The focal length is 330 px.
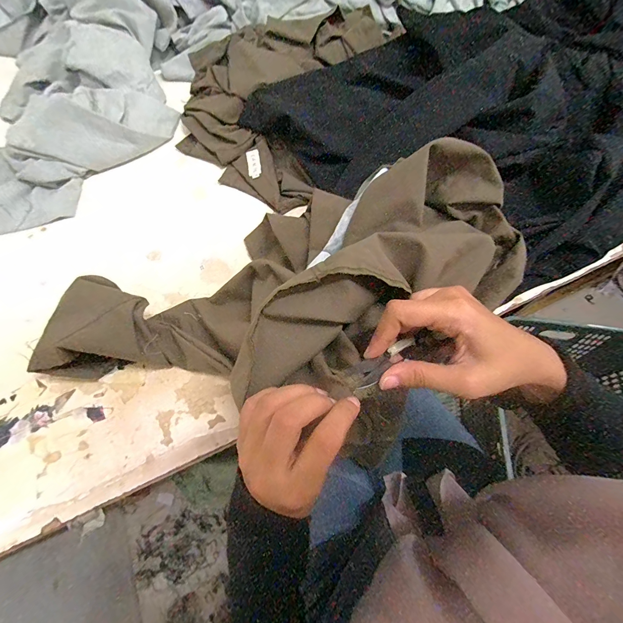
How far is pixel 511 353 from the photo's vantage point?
0.756 feet

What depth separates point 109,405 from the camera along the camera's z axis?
358 millimetres

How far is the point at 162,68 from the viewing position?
2.076ft

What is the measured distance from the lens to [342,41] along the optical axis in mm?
602

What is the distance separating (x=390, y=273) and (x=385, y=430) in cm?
32.2

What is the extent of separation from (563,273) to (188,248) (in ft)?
1.717

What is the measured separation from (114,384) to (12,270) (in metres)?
0.233

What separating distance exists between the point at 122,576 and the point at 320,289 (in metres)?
1.035

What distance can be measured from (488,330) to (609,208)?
1.176 feet

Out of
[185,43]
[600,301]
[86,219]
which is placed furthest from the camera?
[600,301]

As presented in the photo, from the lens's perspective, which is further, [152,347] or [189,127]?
[189,127]

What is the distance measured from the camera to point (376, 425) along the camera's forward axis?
20.15 inches

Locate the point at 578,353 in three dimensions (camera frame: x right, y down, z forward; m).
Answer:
(0.745, 0.116, 0.910)

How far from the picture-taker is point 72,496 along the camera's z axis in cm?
31.8

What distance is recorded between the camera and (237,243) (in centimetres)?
46.5

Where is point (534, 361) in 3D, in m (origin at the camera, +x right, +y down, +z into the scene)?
(0.161, 0.036, 0.236)

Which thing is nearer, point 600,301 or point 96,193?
point 96,193

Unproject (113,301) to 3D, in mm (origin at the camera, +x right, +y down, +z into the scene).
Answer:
(-204, -10, 335)

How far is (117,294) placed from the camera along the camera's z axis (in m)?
0.342

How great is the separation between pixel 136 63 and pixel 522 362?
0.745m

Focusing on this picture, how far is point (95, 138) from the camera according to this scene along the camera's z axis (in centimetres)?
49.4

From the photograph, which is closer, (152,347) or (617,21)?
(152,347)

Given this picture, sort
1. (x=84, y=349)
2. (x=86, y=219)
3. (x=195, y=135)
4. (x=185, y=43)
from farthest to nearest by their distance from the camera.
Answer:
(x=185, y=43) > (x=195, y=135) > (x=86, y=219) > (x=84, y=349)
